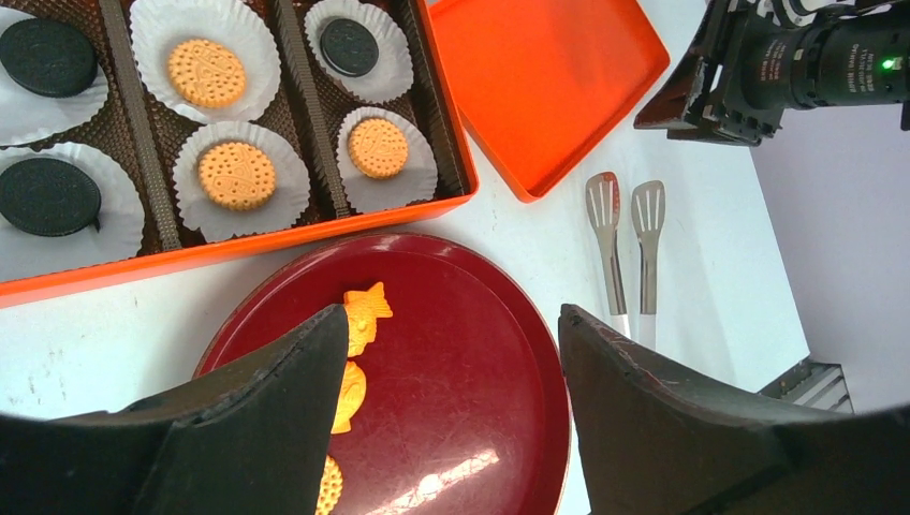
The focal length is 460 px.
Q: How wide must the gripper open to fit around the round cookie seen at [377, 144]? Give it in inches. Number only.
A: 1.9
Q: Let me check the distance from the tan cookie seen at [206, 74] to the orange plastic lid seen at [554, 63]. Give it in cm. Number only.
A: 34.7
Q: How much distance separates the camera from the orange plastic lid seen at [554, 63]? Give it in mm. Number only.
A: 503
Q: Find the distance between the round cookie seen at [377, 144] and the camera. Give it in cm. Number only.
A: 36.7
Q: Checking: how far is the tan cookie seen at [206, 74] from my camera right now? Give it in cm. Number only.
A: 31.5
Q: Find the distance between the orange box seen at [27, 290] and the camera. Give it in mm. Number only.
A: 228
